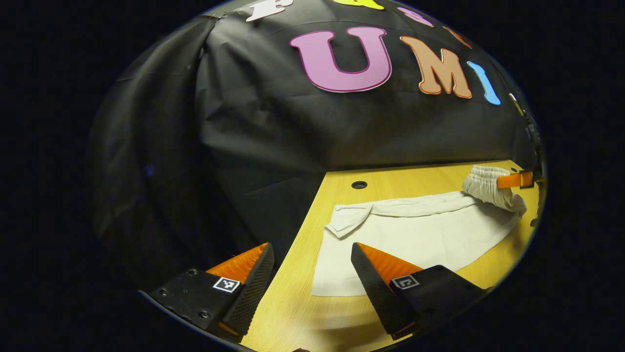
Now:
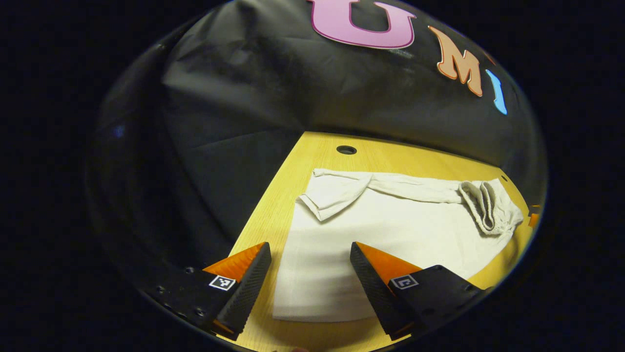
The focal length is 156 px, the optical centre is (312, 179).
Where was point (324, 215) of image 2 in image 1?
[341, 234]
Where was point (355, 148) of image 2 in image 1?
[366, 182]
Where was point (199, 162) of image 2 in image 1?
[245, 204]
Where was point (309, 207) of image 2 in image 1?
[331, 230]
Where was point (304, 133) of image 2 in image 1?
[326, 174]
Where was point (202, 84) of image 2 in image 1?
[236, 143]
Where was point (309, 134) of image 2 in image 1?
[330, 174]
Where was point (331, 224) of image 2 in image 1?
[346, 240]
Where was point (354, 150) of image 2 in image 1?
[365, 184]
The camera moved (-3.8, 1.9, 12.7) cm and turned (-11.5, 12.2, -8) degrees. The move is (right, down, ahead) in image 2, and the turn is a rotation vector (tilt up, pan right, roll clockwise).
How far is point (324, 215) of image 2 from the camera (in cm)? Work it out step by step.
Same point in image 1: (341, 234)
Lens distortion: too large to triangulate
Estimated depth ≈ 19.7 cm
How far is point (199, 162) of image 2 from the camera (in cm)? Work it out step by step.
Same point in image 1: (245, 204)
Lens distortion: too large to triangulate
Estimated depth ≈ 42.2 cm
